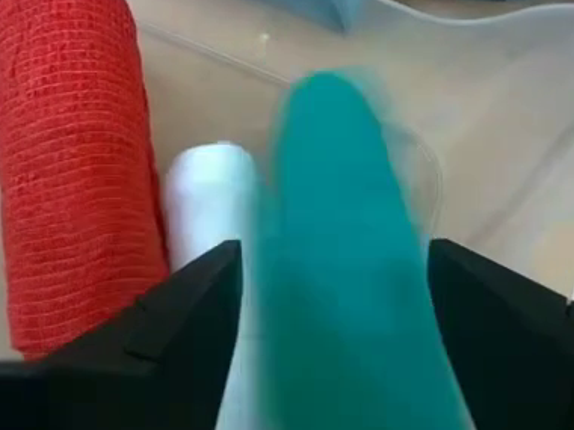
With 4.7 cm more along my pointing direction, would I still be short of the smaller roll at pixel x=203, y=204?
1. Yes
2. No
2. No
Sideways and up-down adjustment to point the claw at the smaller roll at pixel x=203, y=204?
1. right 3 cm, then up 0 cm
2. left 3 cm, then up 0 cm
2. left 3 cm, then up 0 cm
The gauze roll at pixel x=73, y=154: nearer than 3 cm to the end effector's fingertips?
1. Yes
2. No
2. No
